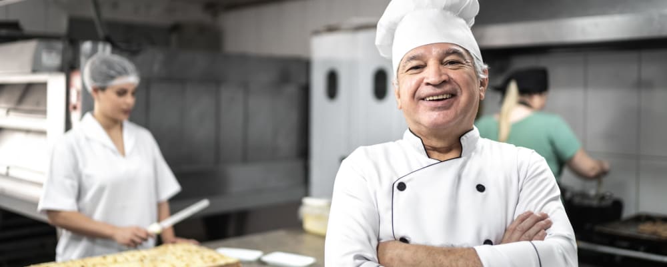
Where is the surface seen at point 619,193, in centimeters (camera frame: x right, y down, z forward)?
(134, 28, 274)

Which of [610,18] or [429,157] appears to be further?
[610,18]

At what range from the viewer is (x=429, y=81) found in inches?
42.4

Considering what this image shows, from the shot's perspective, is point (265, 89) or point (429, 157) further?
point (265, 89)

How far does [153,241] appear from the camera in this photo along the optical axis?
7.30ft

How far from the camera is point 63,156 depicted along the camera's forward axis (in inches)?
78.6

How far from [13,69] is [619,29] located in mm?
2154

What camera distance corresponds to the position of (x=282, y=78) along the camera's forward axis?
351 centimetres

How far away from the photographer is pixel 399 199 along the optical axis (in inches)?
45.4

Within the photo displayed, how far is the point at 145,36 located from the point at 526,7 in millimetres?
3048

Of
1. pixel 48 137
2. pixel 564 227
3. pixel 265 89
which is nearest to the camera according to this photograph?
pixel 564 227

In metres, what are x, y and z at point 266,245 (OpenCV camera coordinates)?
(-0.23, 0.38, 2.01)

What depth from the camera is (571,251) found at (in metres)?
1.09

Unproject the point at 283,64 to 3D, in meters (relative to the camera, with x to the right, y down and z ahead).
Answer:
(-0.30, -0.41, 3.51)

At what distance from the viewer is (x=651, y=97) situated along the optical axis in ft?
8.55

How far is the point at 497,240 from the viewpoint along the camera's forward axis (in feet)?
3.72

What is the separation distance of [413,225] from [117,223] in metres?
1.34

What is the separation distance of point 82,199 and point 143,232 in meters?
0.26

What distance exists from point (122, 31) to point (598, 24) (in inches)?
132

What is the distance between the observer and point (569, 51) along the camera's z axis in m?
2.80

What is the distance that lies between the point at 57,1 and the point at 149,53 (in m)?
1.50

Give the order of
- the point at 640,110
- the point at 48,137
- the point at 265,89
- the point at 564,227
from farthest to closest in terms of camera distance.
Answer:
the point at 265,89
the point at 640,110
the point at 48,137
the point at 564,227

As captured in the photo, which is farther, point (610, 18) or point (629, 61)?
point (629, 61)
